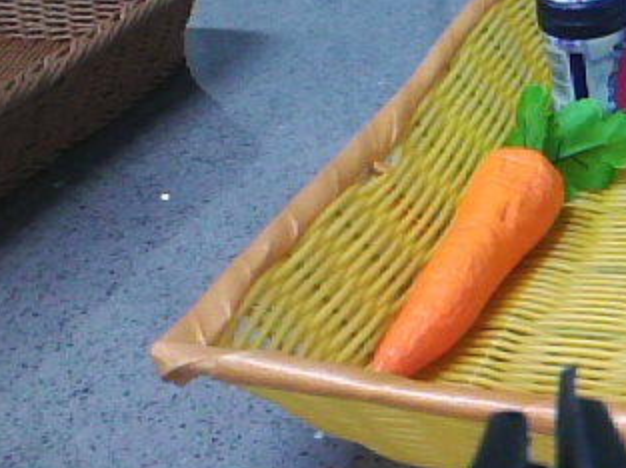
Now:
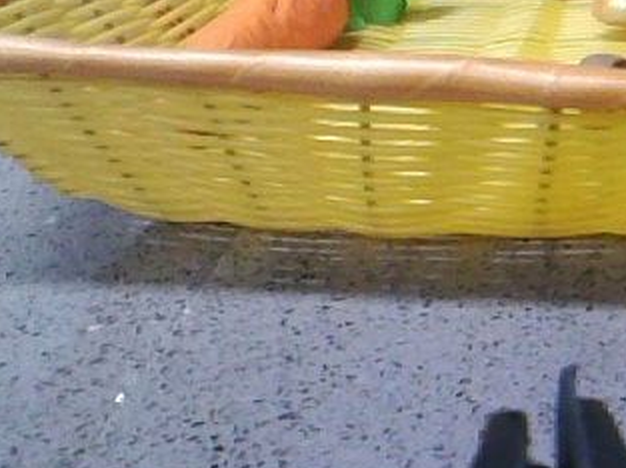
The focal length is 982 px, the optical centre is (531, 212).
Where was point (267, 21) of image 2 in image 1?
[497, 231]
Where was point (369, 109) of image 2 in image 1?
hidden
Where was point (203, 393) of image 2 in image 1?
out of view
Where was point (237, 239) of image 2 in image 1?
out of view
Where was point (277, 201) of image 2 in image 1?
out of view
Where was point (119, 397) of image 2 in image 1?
out of view
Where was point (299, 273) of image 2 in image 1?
out of view
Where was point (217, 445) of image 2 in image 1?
out of view
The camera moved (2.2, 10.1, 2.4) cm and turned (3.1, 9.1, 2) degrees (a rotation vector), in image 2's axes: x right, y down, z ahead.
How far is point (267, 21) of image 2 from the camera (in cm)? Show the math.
Same point in image 1: (497, 231)
Lens distortion: small
With the camera's turn undone = (497, 231) rotated by (-3.1, -9.1, -2) degrees = (340, 289)
Parallax in y = 289 - 21 = 268 px
Pixels from centre = 289 - 212 = 77 px
Depth = (focal length × move down - pixels from centre × move ahead) / parallax = (982 × 10.1 - 77 × 2.4) / 268 = (9918.2 - 184.8) / 268 = 9733.4 / 268 = 36.3 cm
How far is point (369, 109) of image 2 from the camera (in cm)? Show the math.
Same point in image 1: hidden, so can't triangulate
Depth by eye ≈ 23.6 cm
